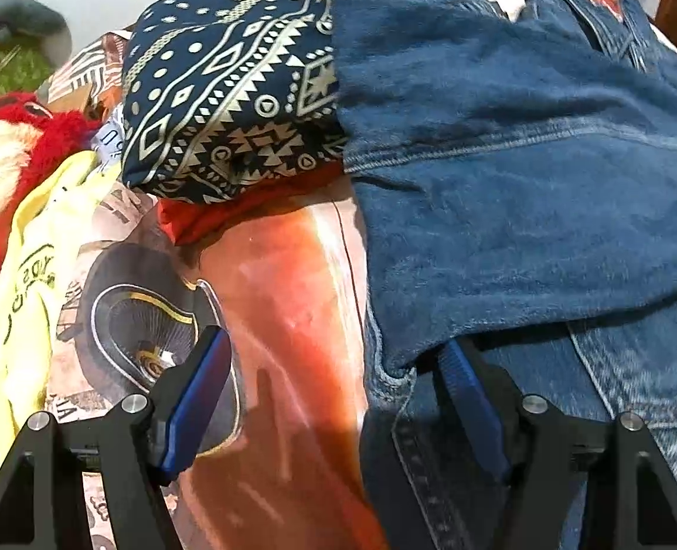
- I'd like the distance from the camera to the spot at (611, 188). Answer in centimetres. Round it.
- 12 cm
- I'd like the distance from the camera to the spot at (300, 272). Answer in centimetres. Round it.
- 20 cm
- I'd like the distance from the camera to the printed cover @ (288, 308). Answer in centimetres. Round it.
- 19 cm
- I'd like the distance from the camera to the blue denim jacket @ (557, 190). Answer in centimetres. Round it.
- 13 cm
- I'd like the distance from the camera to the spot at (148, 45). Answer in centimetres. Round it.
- 18 cm
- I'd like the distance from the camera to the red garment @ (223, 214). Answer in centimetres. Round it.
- 24 cm
